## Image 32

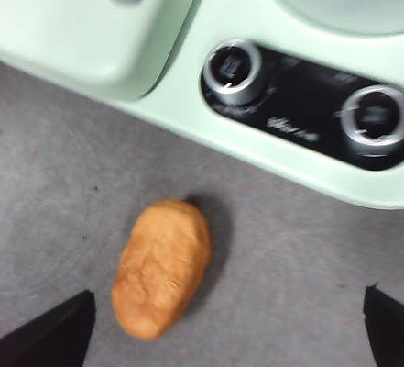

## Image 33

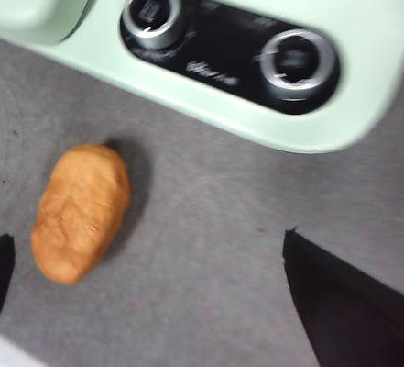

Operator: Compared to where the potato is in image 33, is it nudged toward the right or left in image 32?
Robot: right
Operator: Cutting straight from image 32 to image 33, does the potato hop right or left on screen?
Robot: left
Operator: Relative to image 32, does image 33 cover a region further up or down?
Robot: down
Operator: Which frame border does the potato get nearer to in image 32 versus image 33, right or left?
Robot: right
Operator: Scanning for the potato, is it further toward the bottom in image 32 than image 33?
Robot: yes
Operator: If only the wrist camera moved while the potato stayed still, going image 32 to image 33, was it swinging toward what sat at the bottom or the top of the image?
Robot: the bottom
